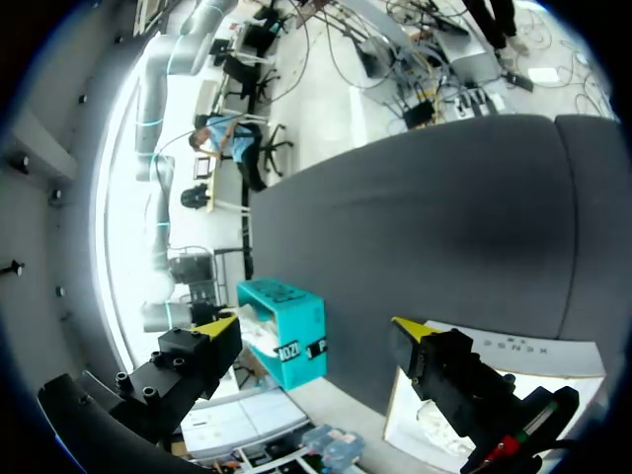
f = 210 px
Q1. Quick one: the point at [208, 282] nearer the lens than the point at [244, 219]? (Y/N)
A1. Y

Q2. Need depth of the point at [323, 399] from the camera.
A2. 2.00 m

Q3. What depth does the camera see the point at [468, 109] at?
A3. 0.64 m

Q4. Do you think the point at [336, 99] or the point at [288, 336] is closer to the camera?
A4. The point at [288, 336]

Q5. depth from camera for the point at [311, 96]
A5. 1.83 m

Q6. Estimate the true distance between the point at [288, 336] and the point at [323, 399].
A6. 2.21 m

